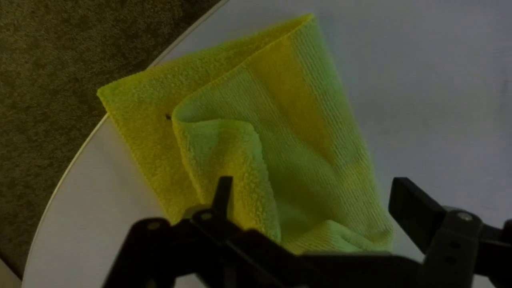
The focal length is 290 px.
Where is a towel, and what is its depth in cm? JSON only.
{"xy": [304, 120], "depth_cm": 18.9}
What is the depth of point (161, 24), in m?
0.93
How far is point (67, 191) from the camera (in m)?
0.26
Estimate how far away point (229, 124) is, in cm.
19.4
